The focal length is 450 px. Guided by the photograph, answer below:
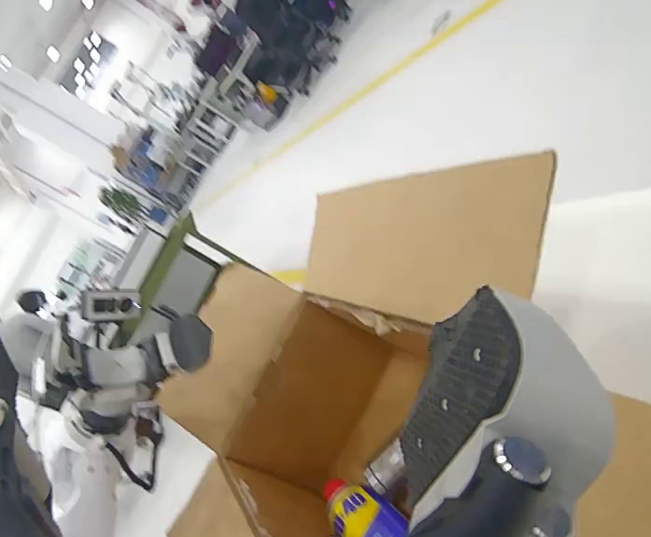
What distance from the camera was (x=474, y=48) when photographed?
2347mm

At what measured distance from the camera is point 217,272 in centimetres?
212.5

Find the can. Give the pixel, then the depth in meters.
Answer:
(365, 515), 0.442 meters

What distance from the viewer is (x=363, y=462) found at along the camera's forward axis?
569 mm

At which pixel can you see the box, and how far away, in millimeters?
(436, 227), 371 millimeters

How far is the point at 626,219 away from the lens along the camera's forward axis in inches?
18.38

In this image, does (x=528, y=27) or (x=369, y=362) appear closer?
(x=369, y=362)

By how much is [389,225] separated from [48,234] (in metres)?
6.837

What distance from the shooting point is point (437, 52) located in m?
2.681

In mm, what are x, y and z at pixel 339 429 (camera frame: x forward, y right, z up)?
(596, 15, -211)

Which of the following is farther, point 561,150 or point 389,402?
point 561,150

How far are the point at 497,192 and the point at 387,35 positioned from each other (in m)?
3.775

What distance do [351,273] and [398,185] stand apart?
0.098 metres

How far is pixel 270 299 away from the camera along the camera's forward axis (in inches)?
22.37

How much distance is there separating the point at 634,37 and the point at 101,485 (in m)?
1.836

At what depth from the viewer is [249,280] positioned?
584 millimetres

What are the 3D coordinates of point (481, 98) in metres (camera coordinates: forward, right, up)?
(2.069, 0.647, 0.721)

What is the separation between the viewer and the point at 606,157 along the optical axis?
1.376m

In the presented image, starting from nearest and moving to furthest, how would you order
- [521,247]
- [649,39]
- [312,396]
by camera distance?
[521,247], [312,396], [649,39]
